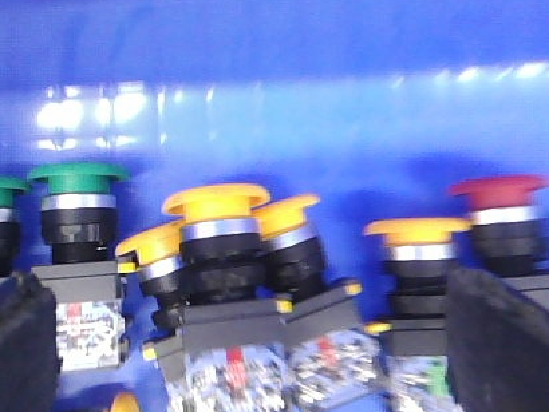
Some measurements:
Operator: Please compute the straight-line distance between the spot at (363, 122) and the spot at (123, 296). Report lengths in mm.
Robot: 125 mm
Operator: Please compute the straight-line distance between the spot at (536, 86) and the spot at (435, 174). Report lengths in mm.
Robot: 60 mm
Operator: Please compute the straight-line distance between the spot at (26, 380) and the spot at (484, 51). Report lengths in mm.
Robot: 255 mm
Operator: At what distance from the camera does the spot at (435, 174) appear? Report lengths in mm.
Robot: 283 mm
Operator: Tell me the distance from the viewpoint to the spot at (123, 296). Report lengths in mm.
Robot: 248 mm
